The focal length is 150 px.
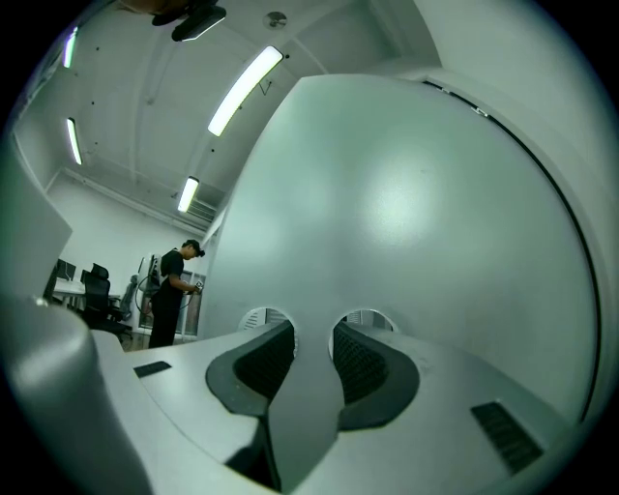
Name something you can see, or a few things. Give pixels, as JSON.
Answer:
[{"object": "door", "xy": [407, 193]}]

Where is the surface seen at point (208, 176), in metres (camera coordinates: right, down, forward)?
(-2.322, -1.619, 2.722)

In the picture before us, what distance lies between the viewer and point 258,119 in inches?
72.24

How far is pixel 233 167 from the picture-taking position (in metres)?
2.634

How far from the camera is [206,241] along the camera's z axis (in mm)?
2961

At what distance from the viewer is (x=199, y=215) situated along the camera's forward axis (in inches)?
130.84

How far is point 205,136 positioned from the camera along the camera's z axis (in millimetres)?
1882

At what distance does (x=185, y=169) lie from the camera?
236.3cm

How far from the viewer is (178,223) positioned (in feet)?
10.709

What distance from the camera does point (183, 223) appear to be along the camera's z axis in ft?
10.931
